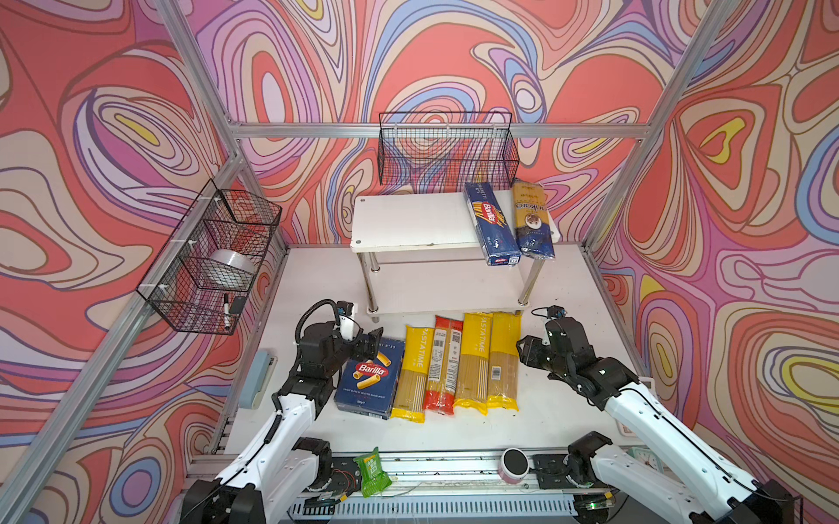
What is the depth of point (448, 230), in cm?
78.5
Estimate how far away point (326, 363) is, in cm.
67.5
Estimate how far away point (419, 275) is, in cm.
109.4
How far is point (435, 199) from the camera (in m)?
0.865
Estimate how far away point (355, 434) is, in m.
0.829
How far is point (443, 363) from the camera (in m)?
0.901
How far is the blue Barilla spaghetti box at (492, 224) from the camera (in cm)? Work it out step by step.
Actual span: about 8.3 cm
Edges: (475, 229), (508, 220)
Span in the image = sqrt((508 - 475)^2 + (229 - 220)^2) = 34 px
Focal length: about 320 px
Depth = focal length * actual span / span in the image = 320 * 8.3 / 34 = 78.1 cm
